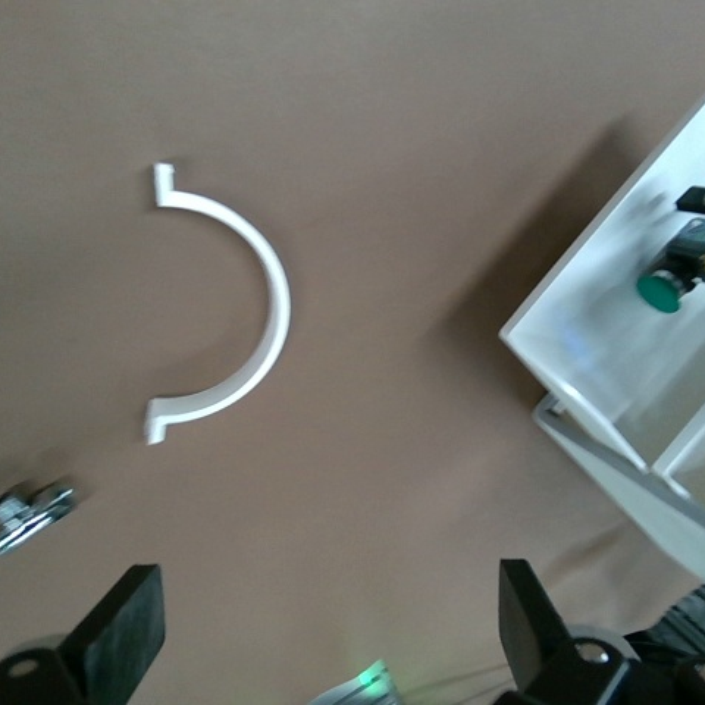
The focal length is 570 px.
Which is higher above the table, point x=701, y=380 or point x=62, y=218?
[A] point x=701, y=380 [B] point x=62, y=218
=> A
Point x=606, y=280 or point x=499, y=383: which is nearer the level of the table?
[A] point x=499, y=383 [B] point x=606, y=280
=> A
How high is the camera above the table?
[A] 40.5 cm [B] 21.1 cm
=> A
